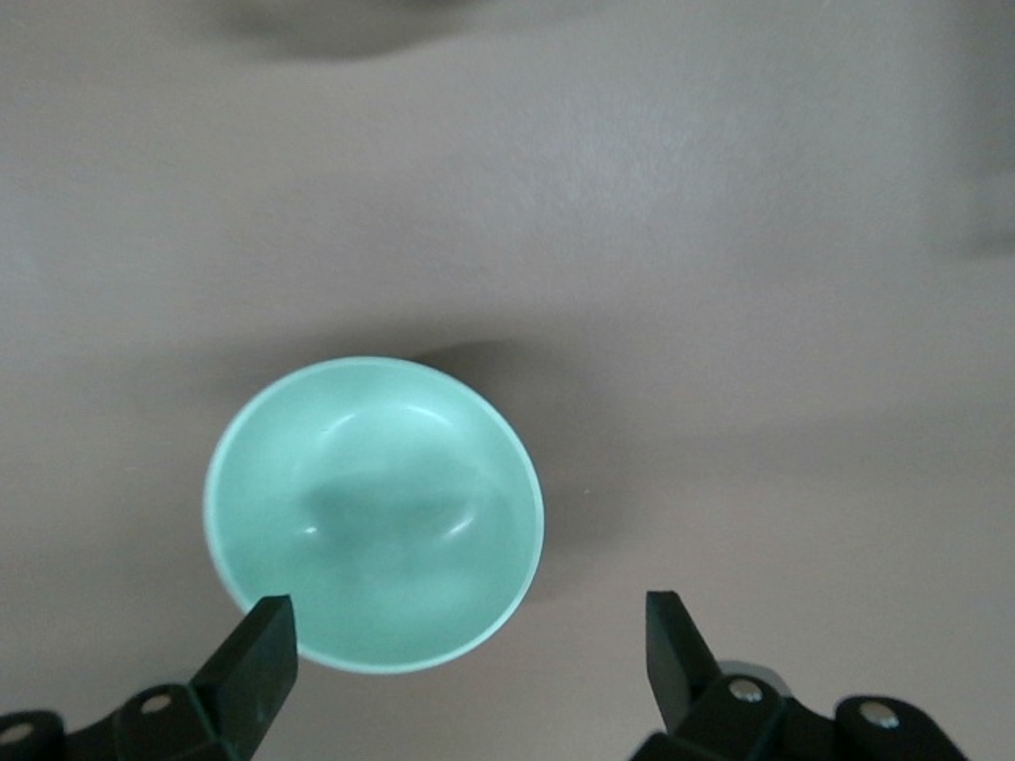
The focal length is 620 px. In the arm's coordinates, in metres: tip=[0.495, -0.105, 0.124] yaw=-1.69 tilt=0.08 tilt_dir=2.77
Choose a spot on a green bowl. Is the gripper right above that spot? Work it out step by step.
Green bowl: at (371, 492)
Spot straight below the gripper: (489, 472)
Gap right in the picture ≈ -0.053 m
Gap up in the picture ≈ -0.010 m
Picture right, in the arm's axes = (cos(yaw), sin(yaw)) = (cos(-1.69), sin(-1.69)) = (-0.119, -0.993)
Picture up, in the arm's axes = (-sin(yaw), cos(yaw)) = (0.993, -0.119)
Move = gap right × picture right + gap up × picture up = -0.053 × (-0.119, -0.993) + (-0.010) × (0.993, -0.119) = (-0.004, 0.054) m
New position = tip + move = (0.495, -0.105) + (-0.004, 0.054) = (0.491, -0.051) m
Length of the move = √((-0.004)² + 0.054²) = 0.054 m
Lined up (within 0.02 m)? 0.054 ≥ 0.02, so no
